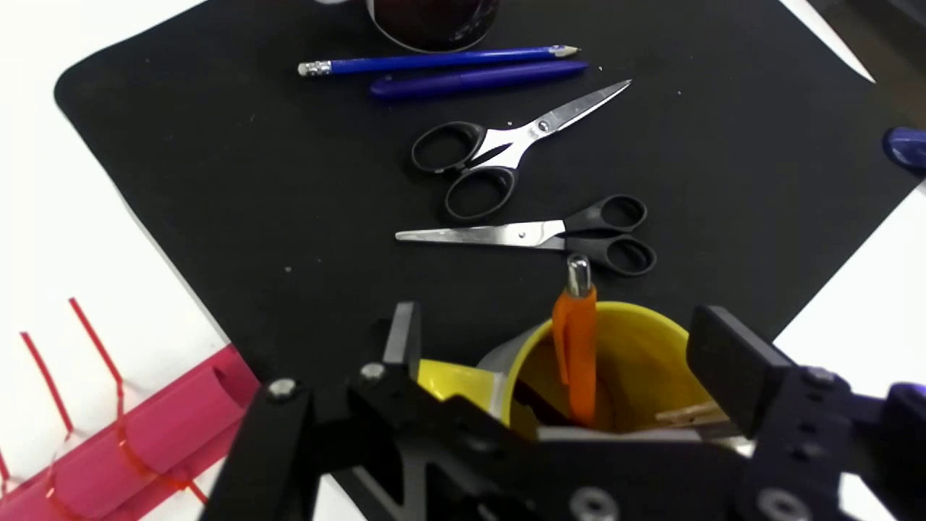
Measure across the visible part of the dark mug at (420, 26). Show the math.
Real size ≈ 7.0 cm
Edge pixels: (377, 26), (490, 26)
Size in the image = 490 − 377 = 113 px
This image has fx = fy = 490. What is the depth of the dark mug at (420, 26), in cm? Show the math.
Depth = focal length × real size ÷ size in the image = 490 × 7.0 ÷ 113 = 30.4 cm
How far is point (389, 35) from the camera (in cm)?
30.6
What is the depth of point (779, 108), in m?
0.33
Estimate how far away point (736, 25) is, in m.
0.35
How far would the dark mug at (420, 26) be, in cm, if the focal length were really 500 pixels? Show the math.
Depth = focal length × real size ÷ size in the image = 500 × 7.0 ÷ 113 = 31.0 cm
